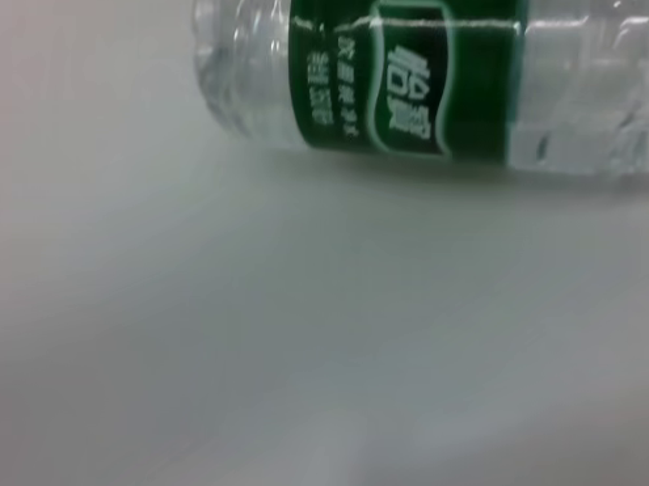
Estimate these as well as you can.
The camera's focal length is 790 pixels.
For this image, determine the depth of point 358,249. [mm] 234
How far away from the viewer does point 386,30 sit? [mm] 183
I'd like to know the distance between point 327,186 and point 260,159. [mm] 25
